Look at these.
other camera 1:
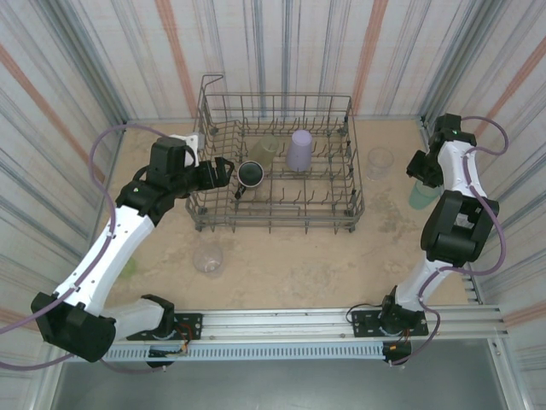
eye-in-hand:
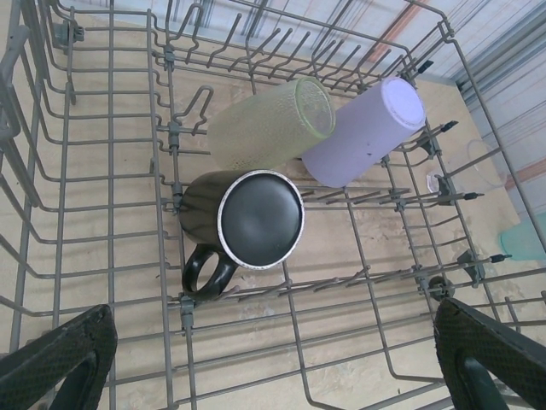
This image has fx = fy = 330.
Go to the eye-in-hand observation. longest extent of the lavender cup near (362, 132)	0.14 metres
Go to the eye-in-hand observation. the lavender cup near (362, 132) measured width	0.07 metres
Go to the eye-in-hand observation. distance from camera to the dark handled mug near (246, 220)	0.26 metres
